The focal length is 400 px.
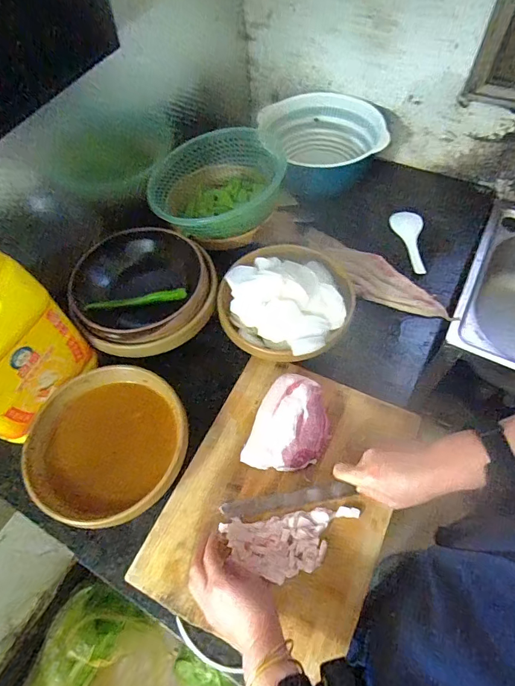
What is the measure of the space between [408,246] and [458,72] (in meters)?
0.354

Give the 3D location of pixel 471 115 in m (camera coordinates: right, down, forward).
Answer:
(0.444, -0.471, 0.834)

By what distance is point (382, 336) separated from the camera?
0.729 metres

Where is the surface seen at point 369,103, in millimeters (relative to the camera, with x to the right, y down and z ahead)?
(252, -535, 902)

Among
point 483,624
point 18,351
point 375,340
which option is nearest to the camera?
point 483,624

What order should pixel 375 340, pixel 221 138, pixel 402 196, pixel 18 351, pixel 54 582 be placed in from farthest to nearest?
pixel 54 582, pixel 402 196, pixel 221 138, pixel 375 340, pixel 18 351

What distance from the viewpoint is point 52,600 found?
3.644ft

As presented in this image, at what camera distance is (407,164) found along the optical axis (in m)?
0.989

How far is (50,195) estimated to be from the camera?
0.779 meters

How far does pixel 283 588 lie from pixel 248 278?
0.449 metres

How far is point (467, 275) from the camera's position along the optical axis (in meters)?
0.808

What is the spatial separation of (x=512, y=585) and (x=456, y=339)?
53.1 centimetres

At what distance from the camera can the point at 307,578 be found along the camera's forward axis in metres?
0.518

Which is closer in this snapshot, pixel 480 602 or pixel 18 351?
pixel 480 602

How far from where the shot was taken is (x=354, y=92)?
0.900 metres

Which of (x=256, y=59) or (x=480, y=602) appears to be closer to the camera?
(x=480, y=602)

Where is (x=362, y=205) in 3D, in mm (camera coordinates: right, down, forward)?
(234, -307, 896)

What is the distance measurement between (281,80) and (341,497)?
921 mm

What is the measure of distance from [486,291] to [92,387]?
922 millimetres

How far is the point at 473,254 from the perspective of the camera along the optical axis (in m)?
0.837

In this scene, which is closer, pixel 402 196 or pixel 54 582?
pixel 402 196

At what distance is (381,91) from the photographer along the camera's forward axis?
0.876 meters

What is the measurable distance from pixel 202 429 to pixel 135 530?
0.590ft
